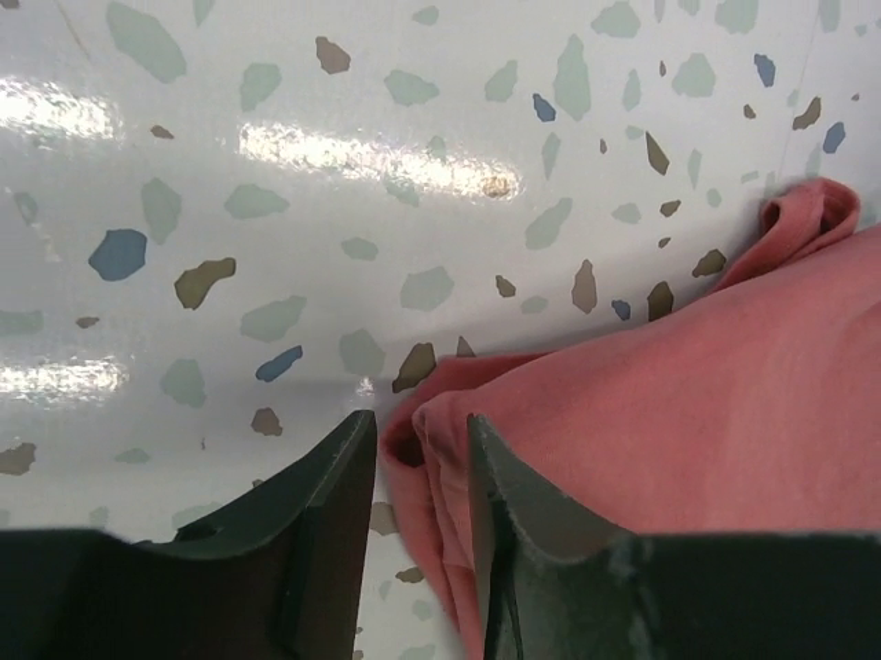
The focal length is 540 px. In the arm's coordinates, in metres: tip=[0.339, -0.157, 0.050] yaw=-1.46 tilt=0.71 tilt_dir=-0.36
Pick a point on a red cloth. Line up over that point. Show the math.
Red cloth: at (726, 413)
Where the gripper would land: (381, 381)
Gap right in the picture ~ 0.122 m
Gap up in the picture ~ -0.015 m
Picture right, in the arm's axes = (cos(yaw), sin(yaw)) = (cos(-1.46), sin(-1.46)) = (0.111, -0.994)
Picture up, in the arm's axes = (-sin(yaw), cos(yaw)) = (0.994, 0.111)
Move = gap right * picture right + gap up * picture up = 0.122 * (0.111, -0.994) + (-0.015) * (0.994, 0.111) = (-0.001, -0.123) m
Goal = tip + move = (0.339, -0.157) + (-0.001, -0.123) = (0.338, -0.280) m
Length of the move = sqrt((-0.001)**2 + (-0.123)**2) = 0.123 m
Lined up before moving (within 0.02 m)? 0.123 >= 0.02, so no
